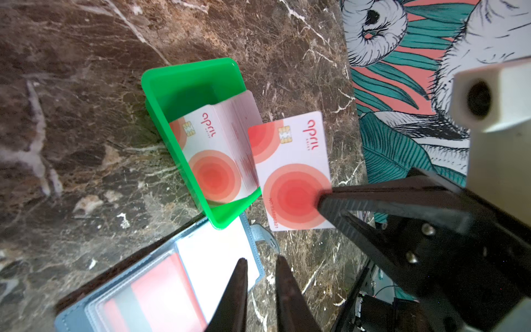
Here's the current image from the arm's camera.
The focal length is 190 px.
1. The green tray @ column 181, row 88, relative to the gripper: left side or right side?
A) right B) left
B
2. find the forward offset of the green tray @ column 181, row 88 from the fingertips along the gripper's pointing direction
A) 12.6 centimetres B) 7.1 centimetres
A
